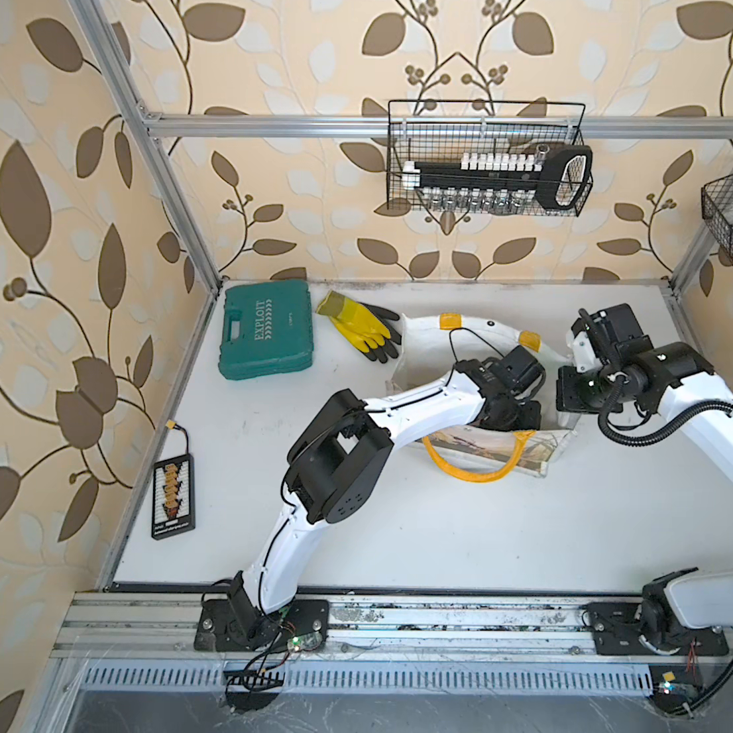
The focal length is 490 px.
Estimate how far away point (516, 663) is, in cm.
72.1
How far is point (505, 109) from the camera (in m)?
0.921
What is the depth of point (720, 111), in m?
0.924
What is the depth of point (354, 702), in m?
0.697
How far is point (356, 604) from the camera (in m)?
0.782
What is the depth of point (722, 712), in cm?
68.5
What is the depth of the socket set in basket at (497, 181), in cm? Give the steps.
Edges: (497, 152), (497, 210)
True size ≈ 10.4 cm
Apparent size = 210 − 152 = 58 px
Depth = focal length × true size ÷ apparent size = 490 × 10.4 ÷ 58 = 87.9 cm
